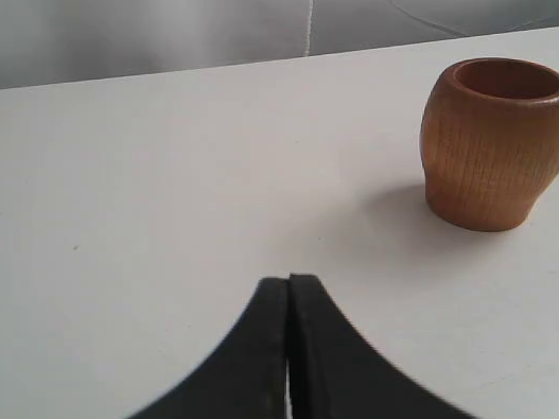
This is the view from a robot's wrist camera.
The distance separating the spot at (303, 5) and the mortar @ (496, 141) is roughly 0.41 meters.
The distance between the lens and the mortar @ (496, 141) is 0.31 meters.
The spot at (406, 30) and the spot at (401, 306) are 0.50 meters apart.
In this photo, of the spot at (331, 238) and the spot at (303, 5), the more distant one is the spot at (303, 5).
